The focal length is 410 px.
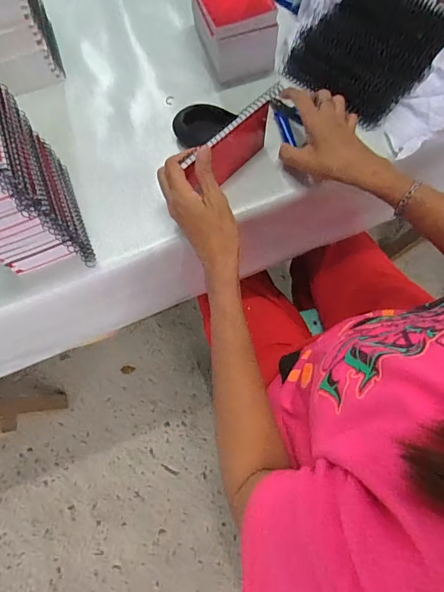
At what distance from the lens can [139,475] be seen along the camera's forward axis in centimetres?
113.4

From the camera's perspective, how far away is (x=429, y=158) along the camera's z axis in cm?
52.6

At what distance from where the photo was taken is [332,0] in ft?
1.805

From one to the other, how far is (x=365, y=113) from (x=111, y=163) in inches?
13.35

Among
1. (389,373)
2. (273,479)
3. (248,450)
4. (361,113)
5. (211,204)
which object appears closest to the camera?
(389,373)

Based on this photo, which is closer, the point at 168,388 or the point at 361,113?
the point at 361,113

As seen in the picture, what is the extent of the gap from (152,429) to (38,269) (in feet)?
2.644

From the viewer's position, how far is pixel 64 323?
564 millimetres

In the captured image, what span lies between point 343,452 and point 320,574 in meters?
0.082

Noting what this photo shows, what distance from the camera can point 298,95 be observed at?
481 mm

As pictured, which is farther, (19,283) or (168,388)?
(168,388)

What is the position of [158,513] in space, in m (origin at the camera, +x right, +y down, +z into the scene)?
(-0.171, 0.574, 1.104)

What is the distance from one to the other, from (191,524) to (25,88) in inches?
41.61

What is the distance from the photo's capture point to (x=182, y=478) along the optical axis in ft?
3.717

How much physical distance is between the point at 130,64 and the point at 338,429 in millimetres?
567

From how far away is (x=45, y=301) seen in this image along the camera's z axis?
0.491 meters

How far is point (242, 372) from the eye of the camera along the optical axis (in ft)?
1.350

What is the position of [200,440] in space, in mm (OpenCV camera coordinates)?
(-63, 402, 1166)

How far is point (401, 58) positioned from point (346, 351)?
434 millimetres

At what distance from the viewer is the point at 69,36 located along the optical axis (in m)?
0.609

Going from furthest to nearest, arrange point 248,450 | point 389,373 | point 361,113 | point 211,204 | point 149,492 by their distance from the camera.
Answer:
point 149,492 > point 361,113 > point 211,204 > point 248,450 > point 389,373

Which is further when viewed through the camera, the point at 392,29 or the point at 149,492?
the point at 149,492

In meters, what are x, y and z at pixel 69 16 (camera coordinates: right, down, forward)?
(-0.234, -0.427, 0.606)
